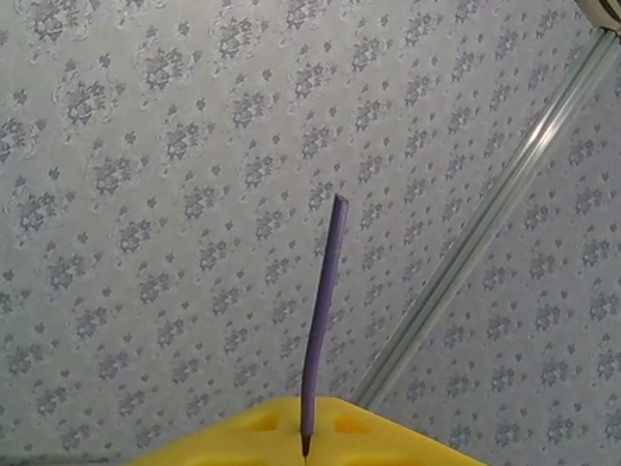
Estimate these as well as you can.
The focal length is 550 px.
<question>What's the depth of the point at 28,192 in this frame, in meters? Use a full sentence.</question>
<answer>The camera sees the point at 28,192 at a depth of 0.559 m.</answer>
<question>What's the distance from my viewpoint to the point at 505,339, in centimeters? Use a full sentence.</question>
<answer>The camera sees the point at 505,339 at a depth of 94.9 cm.</answer>
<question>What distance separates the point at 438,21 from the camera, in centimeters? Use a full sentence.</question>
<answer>The point at 438,21 lies at roughly 73.7 cm from the camera.</answer>
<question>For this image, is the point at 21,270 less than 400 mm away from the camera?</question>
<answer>no</answer>
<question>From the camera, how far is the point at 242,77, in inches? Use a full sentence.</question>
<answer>From the viewpoint of this photo, the point at 242,77 is 24.6 in away.</answer>
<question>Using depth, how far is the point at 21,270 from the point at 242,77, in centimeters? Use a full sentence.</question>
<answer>The actual distance between the point at 21,270 and the point at 242,77 is close to 32.9 cm.</answer>
